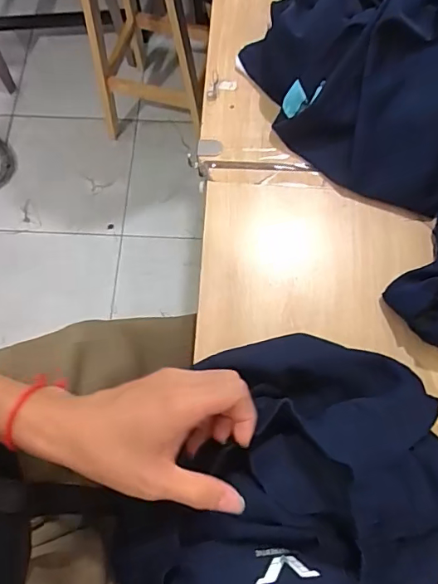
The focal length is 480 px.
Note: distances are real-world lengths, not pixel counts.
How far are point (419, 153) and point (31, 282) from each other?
1201 millimetres

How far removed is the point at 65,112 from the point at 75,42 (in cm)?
34.3

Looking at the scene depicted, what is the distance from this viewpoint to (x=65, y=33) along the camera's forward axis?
1.72 m

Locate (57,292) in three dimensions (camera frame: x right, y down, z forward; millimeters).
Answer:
(-471, 2, 1413)

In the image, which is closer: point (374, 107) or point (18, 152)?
point (374, 107)

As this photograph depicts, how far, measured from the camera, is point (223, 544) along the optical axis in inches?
14.68

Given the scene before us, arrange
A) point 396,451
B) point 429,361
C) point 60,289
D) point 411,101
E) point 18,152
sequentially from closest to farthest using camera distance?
point 396,451 → point 429,361 → point 411,101 → point 60,289 → point 18,152

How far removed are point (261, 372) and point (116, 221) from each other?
1127mm

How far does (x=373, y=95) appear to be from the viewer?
507 millimetres

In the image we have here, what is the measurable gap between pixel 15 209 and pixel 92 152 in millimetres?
301

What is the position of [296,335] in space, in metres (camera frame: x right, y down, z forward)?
(0.079, 0.044, 0.478)

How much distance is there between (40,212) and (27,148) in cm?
26.6

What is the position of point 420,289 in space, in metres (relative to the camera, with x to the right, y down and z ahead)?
(0.197, -0.002, 0.457)

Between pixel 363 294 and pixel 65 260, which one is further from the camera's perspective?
pixel 65 260

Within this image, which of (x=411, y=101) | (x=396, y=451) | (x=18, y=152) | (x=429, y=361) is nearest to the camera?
(x=396, y=451)

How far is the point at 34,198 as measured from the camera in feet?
4.98

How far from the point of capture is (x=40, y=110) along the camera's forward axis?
1.65 m

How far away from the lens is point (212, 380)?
14.59 inches

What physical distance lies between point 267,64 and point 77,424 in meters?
0.45

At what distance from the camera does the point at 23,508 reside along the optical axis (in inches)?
14.87

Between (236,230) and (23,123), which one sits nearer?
(236,230)

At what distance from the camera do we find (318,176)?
539 mm

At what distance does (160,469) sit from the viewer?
33.7 centimetres
